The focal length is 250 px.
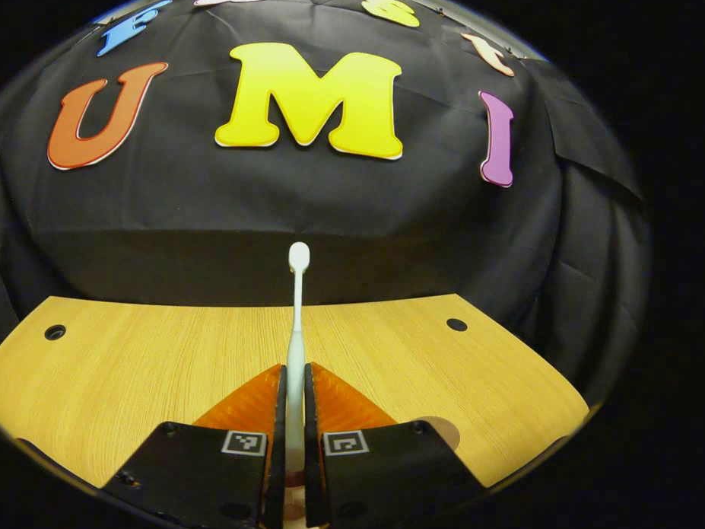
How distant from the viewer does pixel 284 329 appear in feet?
1.302

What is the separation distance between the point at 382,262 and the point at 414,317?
0.151 metres

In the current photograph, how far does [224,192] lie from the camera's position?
344 millimetres

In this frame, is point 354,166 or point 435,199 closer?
point 354,166

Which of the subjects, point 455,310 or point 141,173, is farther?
point 455,310

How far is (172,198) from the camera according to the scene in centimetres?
30.8

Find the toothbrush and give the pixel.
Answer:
[296, 325]

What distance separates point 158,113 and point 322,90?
0.994ft

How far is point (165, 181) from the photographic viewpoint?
0.293m

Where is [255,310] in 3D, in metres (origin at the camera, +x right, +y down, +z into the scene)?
(-0.185, 0.101, 0.433)

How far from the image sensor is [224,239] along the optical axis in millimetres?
369

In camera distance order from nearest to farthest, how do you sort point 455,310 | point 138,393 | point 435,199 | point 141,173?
point 138,393, point 141,173, point 435,199, point 455,310

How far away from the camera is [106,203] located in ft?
0.809

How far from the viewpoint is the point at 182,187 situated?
311 mm

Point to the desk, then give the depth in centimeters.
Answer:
[134, 371], 19.5 centimeters

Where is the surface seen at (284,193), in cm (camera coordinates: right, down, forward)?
(-11.0, -13.8, 38.5)

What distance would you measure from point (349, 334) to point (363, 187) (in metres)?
0.302

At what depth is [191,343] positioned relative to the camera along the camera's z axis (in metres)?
0.295

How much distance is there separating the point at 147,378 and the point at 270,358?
0.186 m
